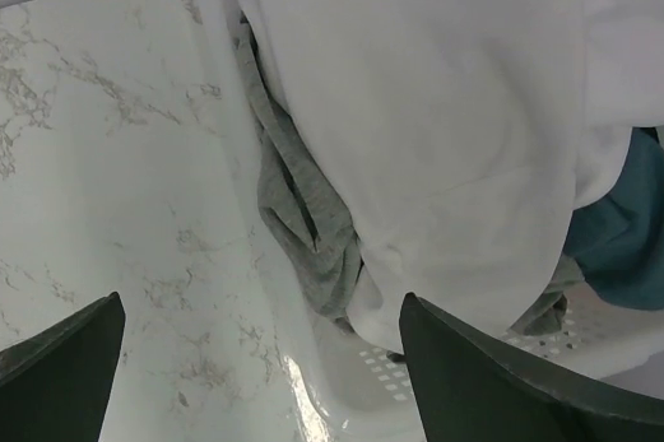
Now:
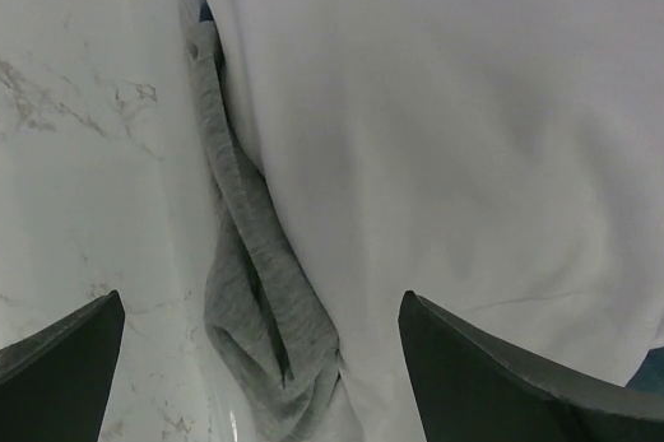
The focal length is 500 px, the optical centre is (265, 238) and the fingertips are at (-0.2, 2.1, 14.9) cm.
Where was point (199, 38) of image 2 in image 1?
[239, 33]
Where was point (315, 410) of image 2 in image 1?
[346, 287]
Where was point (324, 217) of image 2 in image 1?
[330, 130]
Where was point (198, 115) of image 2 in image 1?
[243, 83]
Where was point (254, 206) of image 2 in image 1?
[284, 131]
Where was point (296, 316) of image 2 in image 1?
[318, 197]
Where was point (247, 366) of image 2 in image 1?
[290, 237]
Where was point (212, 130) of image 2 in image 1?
[252, 85]
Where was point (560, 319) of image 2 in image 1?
[510, 189]
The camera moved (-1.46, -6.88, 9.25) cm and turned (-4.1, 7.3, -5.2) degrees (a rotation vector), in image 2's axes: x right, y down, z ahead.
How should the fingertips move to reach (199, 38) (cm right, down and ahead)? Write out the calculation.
Same point in image 1: (239, 33)
Lens distortion: small
With the camera's turn undone = (239, 33) rotated by (4.1, -7.3, 5.2) degrees = (194, -18)
Disparity in y = -18 − 38 = -56 px
Pixels from centre = -18 − 238 = -256 px
Depth = (focal length × move down − pixels from centre × move ahead) ÷ disparity = (500 × (-6.88) − (-256) × 9.25) ÷ (-56) = (-3440 − (-2368)) ÷ (-56) = -1072 ÷ (-56) = 19.1 cm
Right of the camera = (x − centre x) × depth ÷ focal length = (199 − 265) × 19.1 ÷ 500 = -2.5 cm
Down from the camera = (y − centre y) × depth ÷ focal length = (38 − 238) × 19.1 ÷ 500 = -7.6 cm
Offset = (right, down, depth) − fingertips = (-2.5, -7.6, 19.1) − (-0.2, 2.1, 14.9) = (-2.3, -9.7, 4.2) cm
If I closed now, would that point be between the fingertips? no
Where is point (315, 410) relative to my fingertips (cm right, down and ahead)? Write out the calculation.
Same point in image 1: (346, 287)
Lens distortion: small
With the camera's turn undone = (346, 287) rotated by (4.1, -7.3, 5.2) degrees = (278, 255)
Disparity in y = 255 − 410 = -155 px
Pixels from centre = 255 − 238 = 17 px
Depth = (focal length × move down − pixels from centre × move ahead) ÷ disparity = (500 × (-6.88) − 17 × 9.25) ÷ (-155) = (-3440 − 157.25) ÷ (-155) = -3597.25 ÷ (-155) = 23.2 cm
Right of the camera = (x − centre x) × depth ÷ focal length = (315 − 265) × 23.2 ÷ 500 = 2.3 cm
Down from the camera = (y − centre y) × depth ÷ focal length = (410 − 238) × 23.2 ÷ 500 = 8.0 cm
Offset = (right, down, depth) − fingertips = (2.3, 8.0, 23.2) − (-0.2, 2.1, 14.9) = (2.5, 5.9, 8.3) cm
If I closed now, would that point be between the fingertips? no
